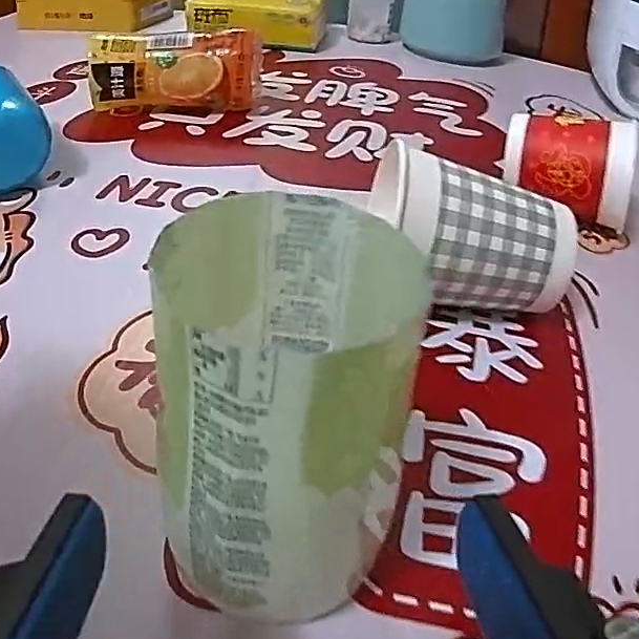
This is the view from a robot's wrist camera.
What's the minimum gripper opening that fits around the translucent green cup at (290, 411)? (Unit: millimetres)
54 mm

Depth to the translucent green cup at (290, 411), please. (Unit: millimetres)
117 mm

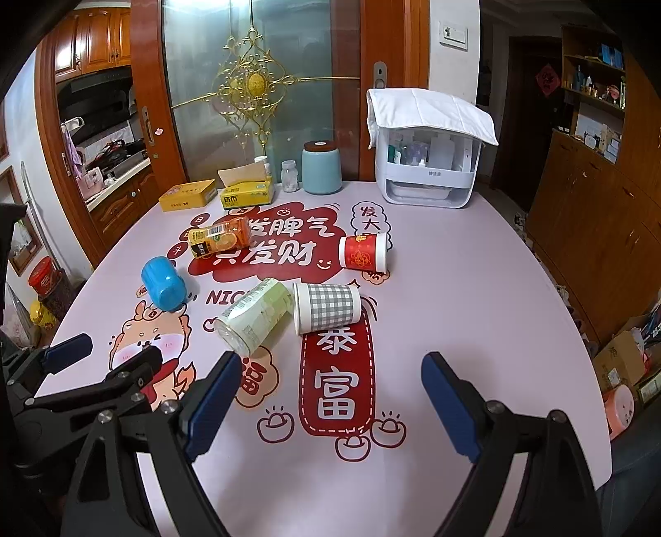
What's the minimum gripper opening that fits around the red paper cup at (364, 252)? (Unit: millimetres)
79 mm

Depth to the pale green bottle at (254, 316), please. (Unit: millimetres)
301 mm

